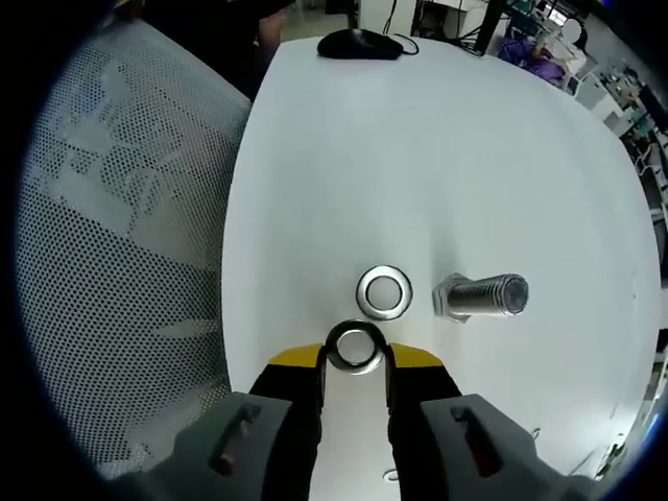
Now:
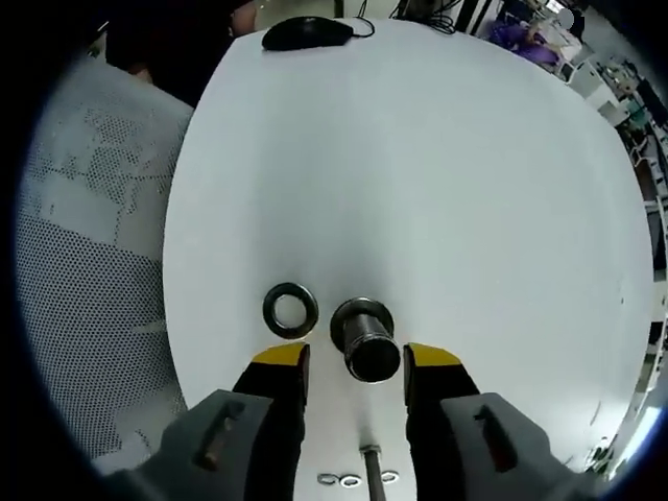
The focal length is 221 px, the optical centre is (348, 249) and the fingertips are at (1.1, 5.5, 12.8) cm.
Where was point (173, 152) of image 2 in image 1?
[229, 146]
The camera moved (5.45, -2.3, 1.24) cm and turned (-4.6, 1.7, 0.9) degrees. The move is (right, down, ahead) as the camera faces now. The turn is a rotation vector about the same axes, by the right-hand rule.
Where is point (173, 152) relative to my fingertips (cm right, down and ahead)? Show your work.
Same point in image 1: (229, 146)
Lens distortion: too large to triangulate
Depth by eye ~ 16.4 cm
Right of the camera ~ -18.8 cm
Down from the camera ~ -10.5 cm
Offset = (right, down, depth) - fingertips = (-18.8, -10.5, 16.4) - (1.1, 5.5, 12.8) = (-19.9, -16.0, 3.6) cm
Between the fingers? no
